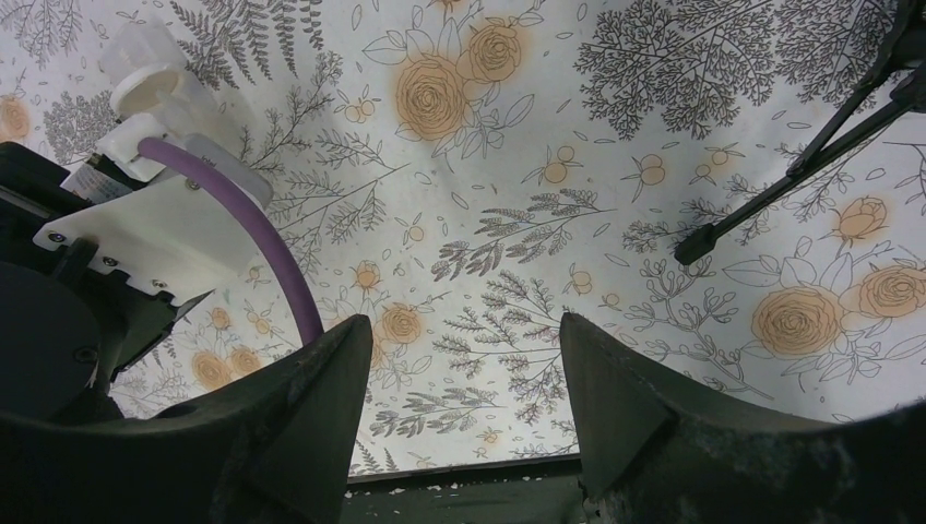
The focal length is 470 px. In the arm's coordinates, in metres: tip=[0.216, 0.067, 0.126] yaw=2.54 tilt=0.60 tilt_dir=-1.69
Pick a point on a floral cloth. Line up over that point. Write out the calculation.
Floral cloth: pixel (496, 144)
Going straight down, the gripper lands at: (536, 226)
Error right in the image ≈ -0.023 m
Error up in the image ≈ 0.044 m
Image right, in the arm's axes = (cos(yaw), sin(yaw)) = (cos(2.54), sin(2.54)) = (-0.824, 0.566)
Image up, in the arm's axes = (-sin(yaw), cos(yaw)) = (-0.566, -0.824)
Move = error right * image right + error up * image up = -0.023 * (-0.824, 0.566) + 0.044 * (-0.566, -0.824) = (-0.006, -0.049) m
Goal = tip + move = (0.216, 0.067) + (-0.006, -0.049) = (0.210, 0.018) m
Distance to move = sqrt((-0.006)^2 + (-0.049)^2) = 0.049 m
Lined up already (within 0.02 m)? 0.049 >= 0.02, so no
